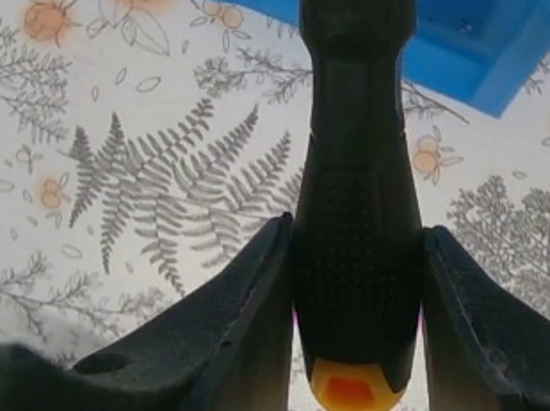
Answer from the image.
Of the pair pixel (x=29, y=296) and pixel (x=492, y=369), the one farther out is pixel (x=29, y=296).
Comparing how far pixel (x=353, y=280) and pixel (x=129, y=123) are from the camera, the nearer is pixel (x=353, y=280).
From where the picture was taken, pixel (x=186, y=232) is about 339mm away.
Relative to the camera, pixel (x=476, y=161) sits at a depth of 295mm.
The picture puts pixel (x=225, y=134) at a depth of 321mm.
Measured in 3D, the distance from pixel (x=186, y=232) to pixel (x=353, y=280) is 217mm.
